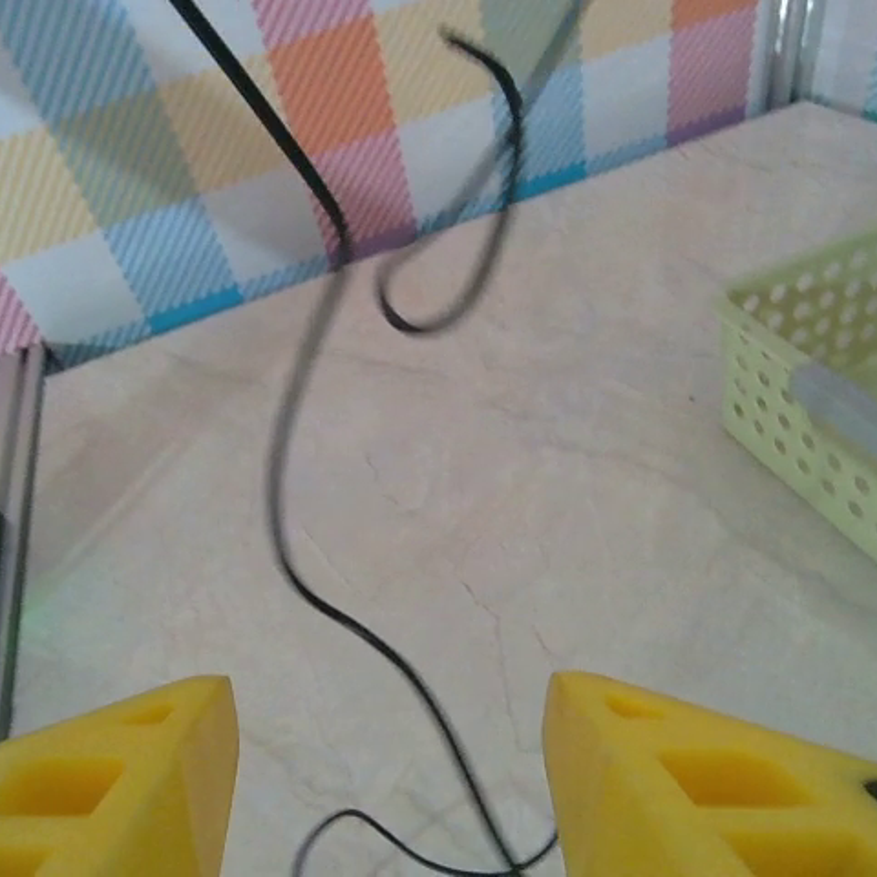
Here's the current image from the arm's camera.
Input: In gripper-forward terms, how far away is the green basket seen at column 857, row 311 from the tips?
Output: About 0.286 m, forward only.
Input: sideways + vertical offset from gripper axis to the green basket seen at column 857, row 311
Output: You'd move 0.241 m right and 0.028 m down.
